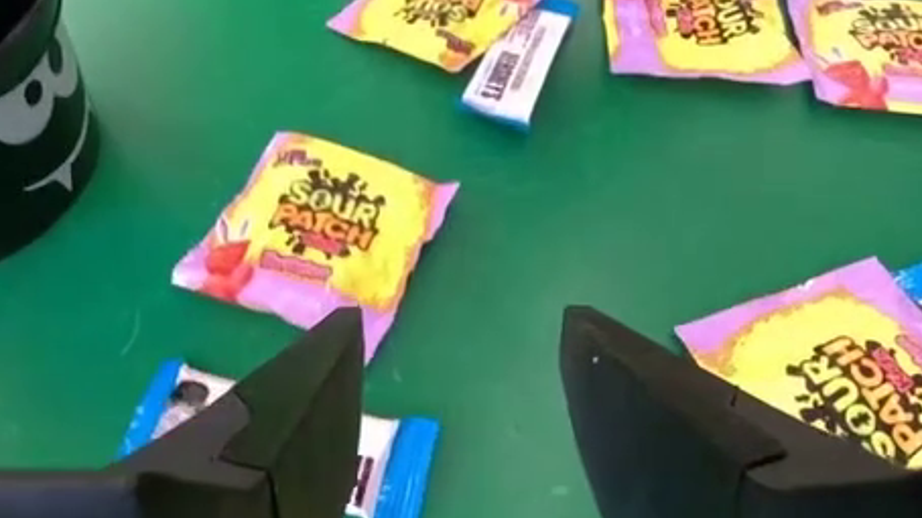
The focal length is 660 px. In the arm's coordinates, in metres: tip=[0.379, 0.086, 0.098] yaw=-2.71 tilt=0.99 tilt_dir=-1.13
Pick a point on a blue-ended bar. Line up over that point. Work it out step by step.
Blue-ended bar: pixel (403, 476)
Spot straight below the gripper: (455, 501)
Offset right in the picture ~ -0.016 m
Offset up in the picture ~ 0.006 m
Picture right, in the arm's axes = (cos(yaw), sin(yaw)) = (cos(-2.71), sin(-2.71)) = (-0.908, -0.418)
Picture up, in the arm's axes = (-sin(yaw), cos(yaw)) = (0.418, -0.908)
Move = offset right * picture right + offset up * picture up = -0.016 * (-0.908, -0.418) + 0.006 * (0.418, -0.908) = (0.017, 0.001) m
Goal = tip + move = (0.379, 0.086) + (0.017, 0.001) = (0.396, 0.087) m
Length of the move = sqrt(0.017**2 + 0.001**2) = 0.017 m
Lined up before moving (within 0.02 m)? 0.017 < 0.02, so yes
